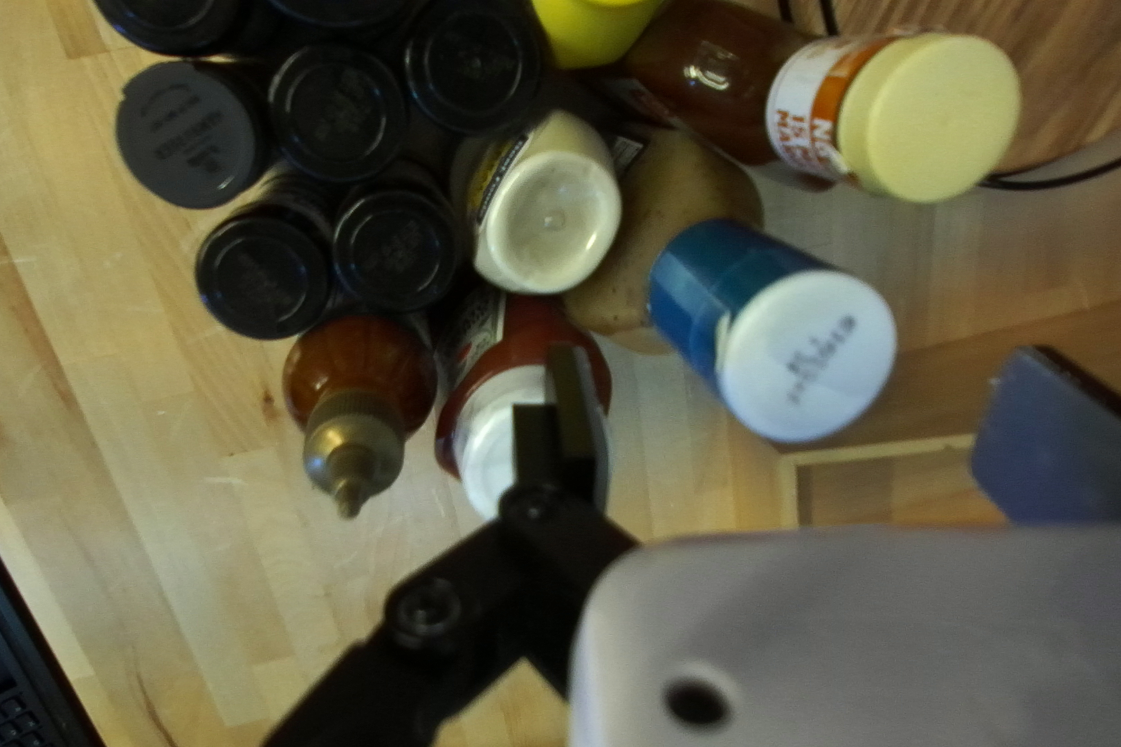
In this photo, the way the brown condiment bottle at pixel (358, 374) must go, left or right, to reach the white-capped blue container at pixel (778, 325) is right.
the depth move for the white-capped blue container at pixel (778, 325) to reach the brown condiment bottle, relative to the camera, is farther
